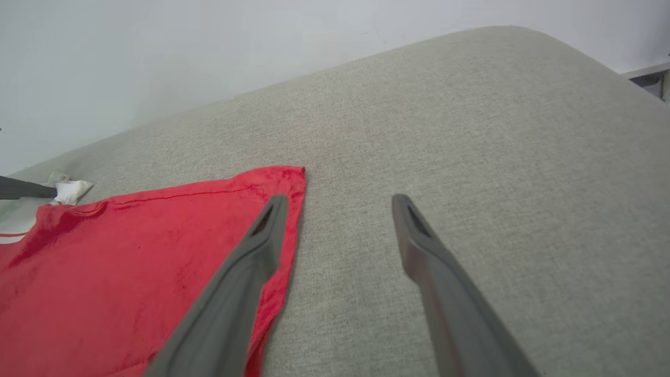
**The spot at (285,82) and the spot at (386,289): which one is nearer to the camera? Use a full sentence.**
Of the spot at (285,82) and the spot at (386,289), nearest the camera position is the spot at (386,289).

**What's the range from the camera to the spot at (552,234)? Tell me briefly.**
The depth of the spot at (552,234) is 152 millimeters.

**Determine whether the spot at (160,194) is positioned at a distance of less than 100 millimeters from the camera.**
no

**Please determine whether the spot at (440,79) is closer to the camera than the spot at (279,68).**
yes

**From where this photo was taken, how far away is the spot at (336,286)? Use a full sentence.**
Along the camera's viewing axis, the spot at (336,286) is 159 millimeters out.

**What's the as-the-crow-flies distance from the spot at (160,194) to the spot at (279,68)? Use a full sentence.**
Measured in 3D, the distance from the spot at (160,194) to the spot at (279,68) is 380 millimeters.

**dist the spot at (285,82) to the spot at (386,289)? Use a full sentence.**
A straight line from the spot at (285,82) to the spot at (386,289) would be 321 millimeters long.

